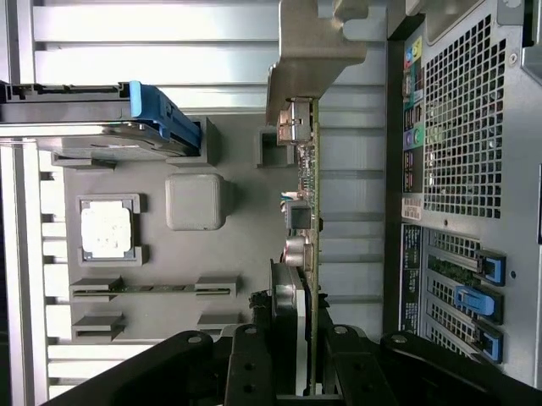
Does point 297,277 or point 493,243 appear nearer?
point 297,277

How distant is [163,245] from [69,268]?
0.299ft

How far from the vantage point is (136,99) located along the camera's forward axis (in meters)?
0.14

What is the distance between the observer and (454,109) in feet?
0.70

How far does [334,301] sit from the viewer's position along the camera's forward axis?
318 mm

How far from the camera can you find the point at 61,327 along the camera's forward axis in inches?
12.66

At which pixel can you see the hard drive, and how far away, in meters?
(94, 117), 0.156 meters

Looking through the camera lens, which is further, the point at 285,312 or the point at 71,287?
the point at 71,287

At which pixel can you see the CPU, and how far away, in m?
(105, 231), 0.293 m

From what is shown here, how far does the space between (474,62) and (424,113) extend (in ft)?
0.20

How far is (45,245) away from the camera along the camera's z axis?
1.039ft

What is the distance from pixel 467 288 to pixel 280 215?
0.16 m

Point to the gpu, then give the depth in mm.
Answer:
[306,211], 133 mm

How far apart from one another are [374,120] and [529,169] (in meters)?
0.17

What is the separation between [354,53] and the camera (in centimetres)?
9.0

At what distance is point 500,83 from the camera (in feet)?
0.57

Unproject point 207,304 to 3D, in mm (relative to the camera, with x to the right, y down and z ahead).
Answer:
(-58, 92, 312)

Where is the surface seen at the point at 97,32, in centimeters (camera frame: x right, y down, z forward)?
(-15.9, -16.2, 30.5)

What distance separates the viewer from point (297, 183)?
308mm
